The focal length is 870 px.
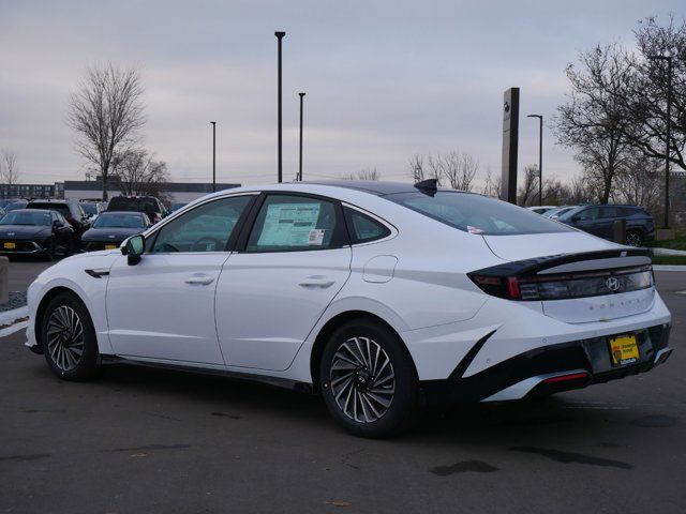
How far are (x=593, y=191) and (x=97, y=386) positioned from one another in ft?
165

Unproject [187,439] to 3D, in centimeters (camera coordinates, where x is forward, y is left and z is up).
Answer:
(551, 98, -115)

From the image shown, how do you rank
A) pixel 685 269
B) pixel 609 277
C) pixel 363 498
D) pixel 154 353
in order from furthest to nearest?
1. pixel 685 269
2. pixel 154 353
3. pixel 609 277
4. pixel 363 498

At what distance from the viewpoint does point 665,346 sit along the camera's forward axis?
5695 millimetres

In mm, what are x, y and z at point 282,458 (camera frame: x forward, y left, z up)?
(5090, 353, -1178)

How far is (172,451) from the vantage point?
5.23 meters

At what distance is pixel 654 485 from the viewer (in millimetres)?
4574

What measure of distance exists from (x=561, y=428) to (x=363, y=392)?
1.39 m

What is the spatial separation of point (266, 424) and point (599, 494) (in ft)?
7.74

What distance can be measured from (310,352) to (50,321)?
2.84 metres

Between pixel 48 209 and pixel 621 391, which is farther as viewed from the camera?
pixel 48 209

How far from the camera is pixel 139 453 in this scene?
5.18 meters

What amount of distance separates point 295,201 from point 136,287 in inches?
60.2

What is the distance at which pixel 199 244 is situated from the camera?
6.56m

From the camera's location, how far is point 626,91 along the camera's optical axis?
34562 millimetres

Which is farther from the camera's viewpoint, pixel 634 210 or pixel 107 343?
pixel 634 210

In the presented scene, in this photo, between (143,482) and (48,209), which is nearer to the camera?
(143,482)

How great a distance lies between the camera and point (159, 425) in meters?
5.87

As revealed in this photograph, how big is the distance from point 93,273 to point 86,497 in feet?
9.86

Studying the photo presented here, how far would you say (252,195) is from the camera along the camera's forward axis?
6371 millimetres

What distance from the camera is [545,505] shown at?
4254 mm

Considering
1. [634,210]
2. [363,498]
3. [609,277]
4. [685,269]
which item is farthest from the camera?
[634,210]

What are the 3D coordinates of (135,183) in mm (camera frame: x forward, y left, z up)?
(76500, 18174, 6434)
